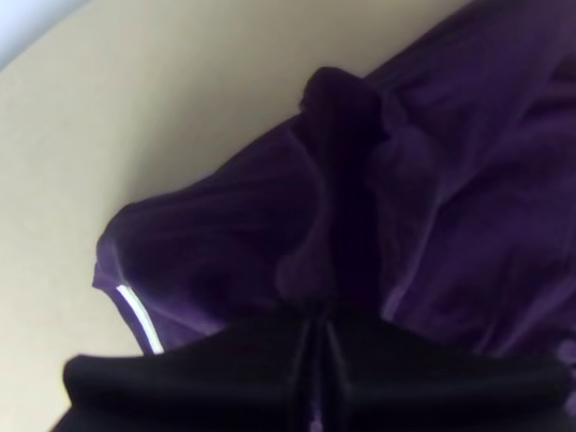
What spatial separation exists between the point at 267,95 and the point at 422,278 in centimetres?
18.8

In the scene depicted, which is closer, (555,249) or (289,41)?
(555,249)

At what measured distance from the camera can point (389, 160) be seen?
250mm

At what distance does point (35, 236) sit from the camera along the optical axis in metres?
0.255

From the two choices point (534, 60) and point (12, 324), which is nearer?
point (12, 324)

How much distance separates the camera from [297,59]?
0.307 meters

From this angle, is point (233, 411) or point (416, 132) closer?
point (233, 411)

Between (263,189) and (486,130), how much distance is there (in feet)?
0.613

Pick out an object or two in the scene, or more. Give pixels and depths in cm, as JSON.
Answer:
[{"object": "pale strip", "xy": [142, 317], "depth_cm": 23.0}]

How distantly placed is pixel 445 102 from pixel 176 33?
25.5 centimetres

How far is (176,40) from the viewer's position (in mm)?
313

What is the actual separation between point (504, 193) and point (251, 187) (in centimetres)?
19.8

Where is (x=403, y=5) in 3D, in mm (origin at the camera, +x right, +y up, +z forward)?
(121, 226, 337)

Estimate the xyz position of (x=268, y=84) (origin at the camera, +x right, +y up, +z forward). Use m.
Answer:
(-0.017, 0.111, 0.298)

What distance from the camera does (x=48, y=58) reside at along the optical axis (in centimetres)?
30.9

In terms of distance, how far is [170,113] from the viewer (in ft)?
0.946

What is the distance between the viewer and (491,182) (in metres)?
0.262

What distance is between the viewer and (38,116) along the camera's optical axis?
28.8 cm
